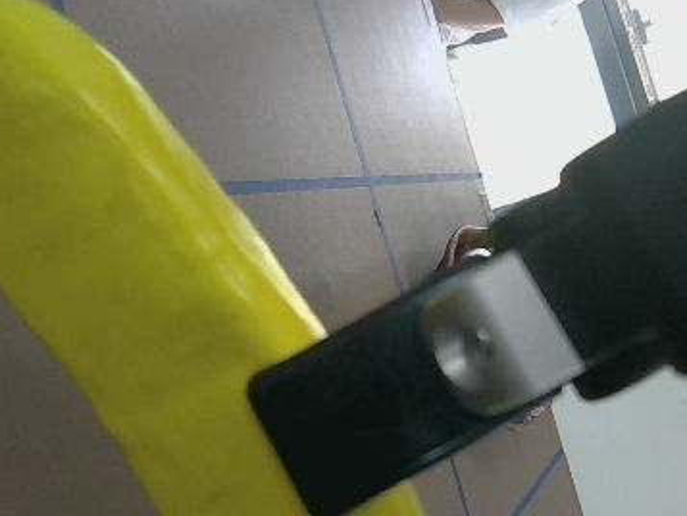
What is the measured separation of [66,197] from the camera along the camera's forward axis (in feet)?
0.412

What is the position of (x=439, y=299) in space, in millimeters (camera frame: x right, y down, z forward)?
(12, 5, 109)

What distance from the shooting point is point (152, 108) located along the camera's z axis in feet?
0.460

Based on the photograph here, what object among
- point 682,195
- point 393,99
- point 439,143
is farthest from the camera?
point 439,143

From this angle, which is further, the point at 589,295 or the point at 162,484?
the point at 162,484

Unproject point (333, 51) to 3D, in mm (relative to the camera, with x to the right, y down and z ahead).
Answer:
(-10, -211, 913)

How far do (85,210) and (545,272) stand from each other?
0.064 m

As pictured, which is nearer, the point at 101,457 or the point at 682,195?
the point at 682,195

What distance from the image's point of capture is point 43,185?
0.126 m

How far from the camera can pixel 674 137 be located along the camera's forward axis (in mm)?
92

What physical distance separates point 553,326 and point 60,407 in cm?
40.5

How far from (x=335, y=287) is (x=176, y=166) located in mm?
648

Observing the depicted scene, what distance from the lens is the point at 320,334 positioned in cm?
13.6

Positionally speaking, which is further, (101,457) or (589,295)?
(101,457)

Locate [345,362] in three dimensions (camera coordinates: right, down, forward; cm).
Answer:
(0.0, 1.3, 11.3)

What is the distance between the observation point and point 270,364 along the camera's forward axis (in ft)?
0.402

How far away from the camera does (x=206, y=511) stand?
125mm

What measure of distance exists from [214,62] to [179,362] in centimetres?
60.4

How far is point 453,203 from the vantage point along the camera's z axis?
1.115 m

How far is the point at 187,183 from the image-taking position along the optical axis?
132 mm

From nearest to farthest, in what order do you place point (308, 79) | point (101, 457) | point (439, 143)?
point (101, 457) < point (308, 79) < point (439, 143)

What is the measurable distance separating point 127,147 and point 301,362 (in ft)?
0.133

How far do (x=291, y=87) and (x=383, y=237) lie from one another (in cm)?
18.6
